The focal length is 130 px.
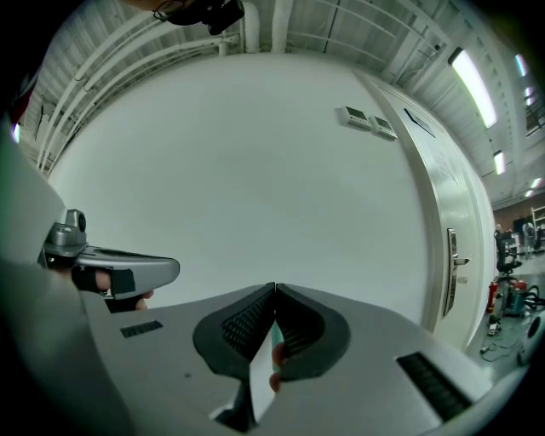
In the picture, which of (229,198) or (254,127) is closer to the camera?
(229,198)

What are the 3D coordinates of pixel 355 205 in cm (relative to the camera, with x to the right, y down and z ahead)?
(17.0, -2.6, 24.1)

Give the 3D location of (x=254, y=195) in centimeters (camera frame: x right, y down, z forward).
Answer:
(-3.6, -4.2, 23.3)

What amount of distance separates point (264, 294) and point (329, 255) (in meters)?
0.167

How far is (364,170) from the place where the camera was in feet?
0.870

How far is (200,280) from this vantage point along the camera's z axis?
0.193m

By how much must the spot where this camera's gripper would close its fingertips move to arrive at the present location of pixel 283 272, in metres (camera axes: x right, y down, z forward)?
(0.023, 0.038, 0.099)

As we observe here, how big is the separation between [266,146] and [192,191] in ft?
0.600

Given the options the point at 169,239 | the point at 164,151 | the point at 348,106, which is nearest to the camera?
the point at 169,239

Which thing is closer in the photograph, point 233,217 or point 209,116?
point 233,217

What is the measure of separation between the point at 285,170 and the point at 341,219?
0.480 feet

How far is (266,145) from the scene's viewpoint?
26.2cm

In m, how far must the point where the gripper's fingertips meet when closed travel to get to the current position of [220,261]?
0.128

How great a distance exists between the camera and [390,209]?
9.70 inches

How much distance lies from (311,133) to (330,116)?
0.123 m

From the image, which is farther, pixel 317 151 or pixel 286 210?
pixel 317 151

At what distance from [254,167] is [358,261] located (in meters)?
0.276

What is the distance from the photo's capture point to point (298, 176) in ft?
0.812

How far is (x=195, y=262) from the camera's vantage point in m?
0.199

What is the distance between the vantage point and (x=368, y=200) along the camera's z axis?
247 millimetres

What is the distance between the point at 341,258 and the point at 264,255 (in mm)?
140

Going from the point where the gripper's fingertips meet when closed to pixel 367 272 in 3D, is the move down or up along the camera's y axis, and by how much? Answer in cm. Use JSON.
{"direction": "down", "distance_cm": 5.4}

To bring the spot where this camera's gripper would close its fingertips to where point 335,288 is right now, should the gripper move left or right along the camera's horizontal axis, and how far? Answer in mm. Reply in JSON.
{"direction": "right", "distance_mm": 117}

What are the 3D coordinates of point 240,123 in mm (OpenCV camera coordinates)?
(-84, -241, 277)

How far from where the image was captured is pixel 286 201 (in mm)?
234

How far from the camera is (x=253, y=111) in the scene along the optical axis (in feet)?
0.952

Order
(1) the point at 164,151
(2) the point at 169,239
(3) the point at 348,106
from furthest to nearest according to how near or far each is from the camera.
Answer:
(3) the point at 348,106
(1) the point at 164,151
(2) the point at 169,239
